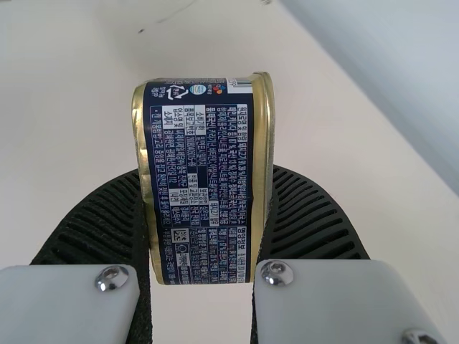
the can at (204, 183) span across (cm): 4.5
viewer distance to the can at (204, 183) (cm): 9.6
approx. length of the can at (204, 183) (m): 0.077
